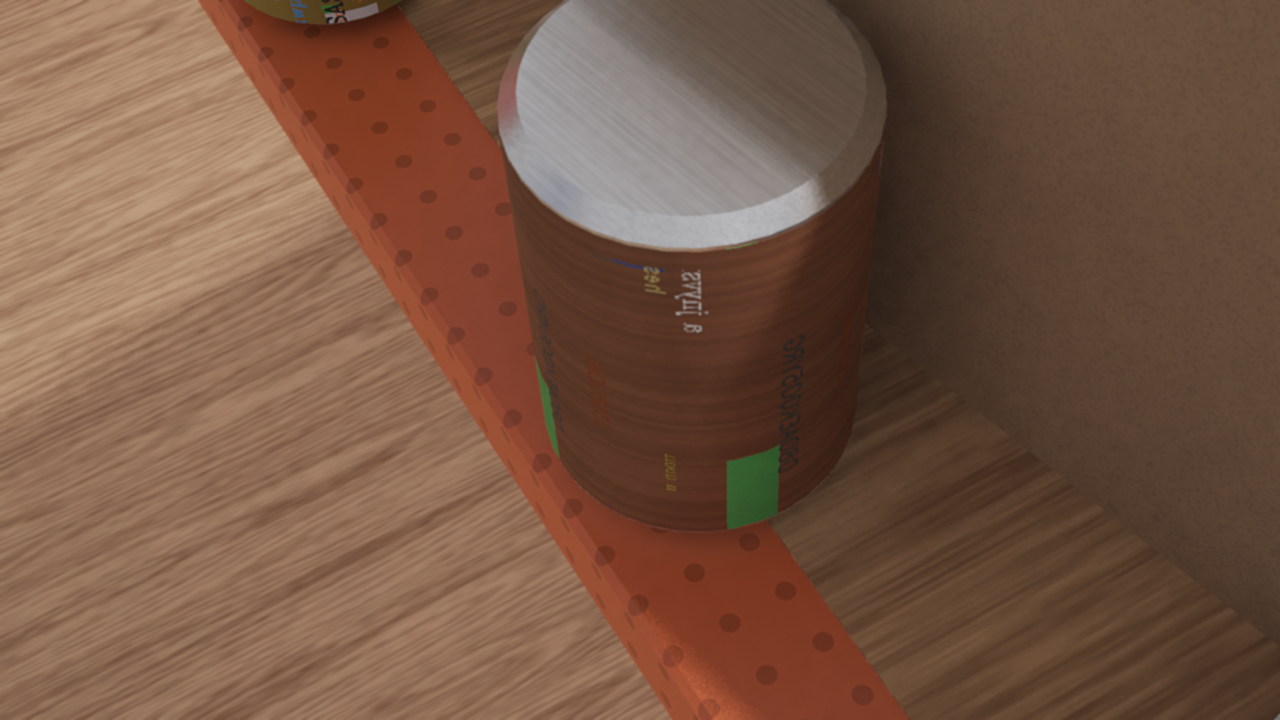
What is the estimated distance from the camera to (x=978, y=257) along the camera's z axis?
1.223 ft

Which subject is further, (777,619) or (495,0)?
(495,0)

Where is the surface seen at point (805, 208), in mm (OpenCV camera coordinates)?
(30, -27, 310)

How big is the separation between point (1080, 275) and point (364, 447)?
1140mm

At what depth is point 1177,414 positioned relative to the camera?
0.35 metres

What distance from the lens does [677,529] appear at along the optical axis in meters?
0.39

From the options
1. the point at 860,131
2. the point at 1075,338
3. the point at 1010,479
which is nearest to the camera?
the point at 860,131

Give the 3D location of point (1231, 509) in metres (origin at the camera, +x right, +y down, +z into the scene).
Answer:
(0.122, 0.031, 0.357)

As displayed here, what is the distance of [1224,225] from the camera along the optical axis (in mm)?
308

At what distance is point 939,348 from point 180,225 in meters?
1.29

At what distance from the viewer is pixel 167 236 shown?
5.193 ft

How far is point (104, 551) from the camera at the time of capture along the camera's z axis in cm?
139.3

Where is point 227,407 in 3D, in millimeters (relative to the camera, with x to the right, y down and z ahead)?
(-350, 40, 1470)

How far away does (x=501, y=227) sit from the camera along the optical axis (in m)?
0.45

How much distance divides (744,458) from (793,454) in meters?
0.01

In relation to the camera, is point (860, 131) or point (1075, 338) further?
point (1075, 338)

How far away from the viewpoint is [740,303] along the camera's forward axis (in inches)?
12.69

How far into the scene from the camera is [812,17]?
334mm

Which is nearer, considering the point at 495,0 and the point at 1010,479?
the point at 1010,479

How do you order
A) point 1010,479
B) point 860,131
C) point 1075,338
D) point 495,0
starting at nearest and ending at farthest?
point 860,131
point 1075,338
point 1010,479
point 495,0

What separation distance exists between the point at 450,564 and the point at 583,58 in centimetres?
107.4

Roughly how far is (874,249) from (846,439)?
0.04 metres

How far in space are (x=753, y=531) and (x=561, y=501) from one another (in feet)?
0.15
